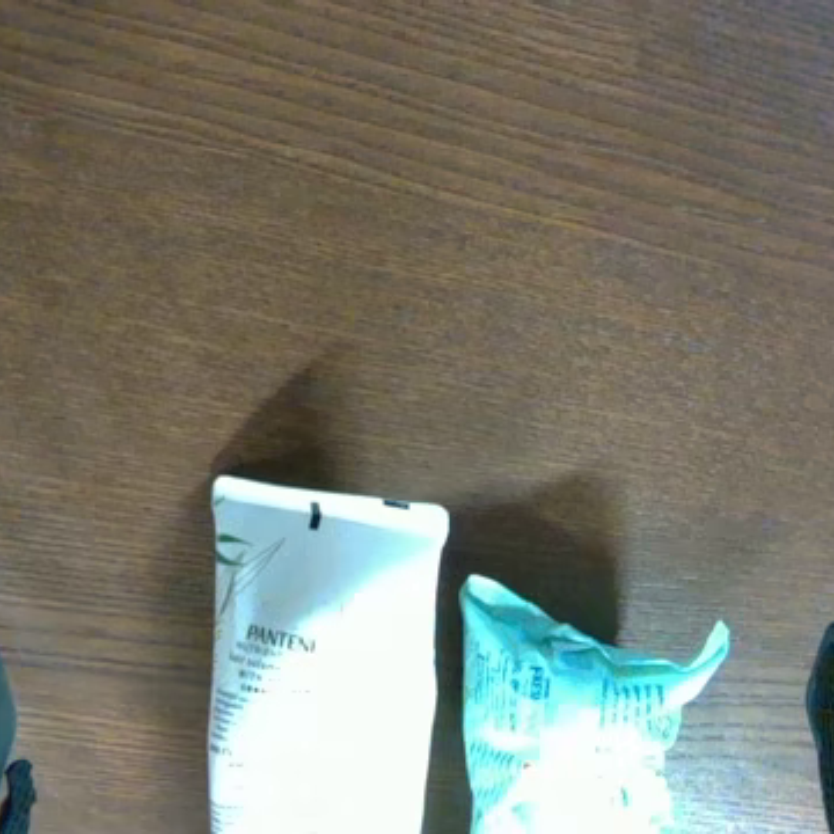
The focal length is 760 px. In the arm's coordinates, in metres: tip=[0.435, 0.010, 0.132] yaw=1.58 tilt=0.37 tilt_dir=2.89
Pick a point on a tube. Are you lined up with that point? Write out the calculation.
Tube: pixel (327, 554)
Going straight down, the gripper lands at: (348, 503)
Offset right in the picture ~ -0.005 m
Offset up in the picture ~ -0.014 m
Picture right, in the arm's axes = (cos(yaw), sin(yaw)) = (cos(1.58), sin(1.58)) = (-0.009, 1.000)
Picture up, in the arm's axes = (-sin(yaw), cos(yaw)) = (-1.000, -0.009)
Move = offset right * picture right + offset up * picture up = -0.005 * (-0.009, 1.000) + (-0.014) * (-1.000, -0.009) = (0.014, -0.005) m
Goal = tip + move = (0.435, 0.010) + (0.014, -0.005) = (0.449, 0.005) m
Length of the move = sqrt(0.014**2 + (-0.005)**2) = 0.015 m
Lined up (within 0.02 m)? 0.015 < 0.02, so yes
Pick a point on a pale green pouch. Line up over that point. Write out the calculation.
Pale green pouch: pixel (573, 703)
Going straight down, the gripper lands at: (348, 503)
Offset right in the picture ~ 0.062 m
Offset up in the picture ~ -0.054 m
Picture right, in the arm's axes = (cos(yaw), sin(yaw)) = (cos(1.58), sin(1.58)) = (-0.009, 1.000)
Picture up, in the arm's axes = (-sin(yaw), cos(yaw)) = (-1.000, -0.009)
Move = offset right * picture right + offset up * picture up = 0.062 * (-0.009, 1.000) + (-0.054) * (-1.000, -0.009) = (0.053, 0.062) m
Goal = tip + move = (0.435, 0.010) + (0.053, 0.062) = (0.488, 0.072) m
Length of the move = sqrt(0.053**2 + 0.062**2) = 0.082 m
Lined up before moving (within 0.02 m)? 0.082 >= 0.02, so no
